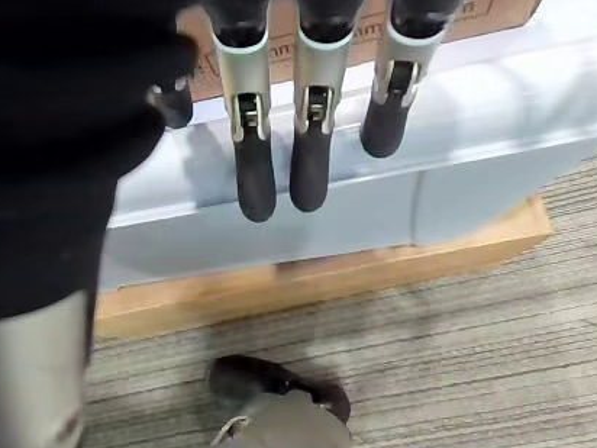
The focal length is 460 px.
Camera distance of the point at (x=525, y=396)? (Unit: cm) About 55.0 centimeters
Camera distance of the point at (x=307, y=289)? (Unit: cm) About 52.5 centimeters
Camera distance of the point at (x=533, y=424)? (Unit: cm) About 54.4 centimeters
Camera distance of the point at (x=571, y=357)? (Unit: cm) About 55.7 centimeters
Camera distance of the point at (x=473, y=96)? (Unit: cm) About 15.9 centimeters
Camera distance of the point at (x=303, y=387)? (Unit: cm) About 55.5 centimeters
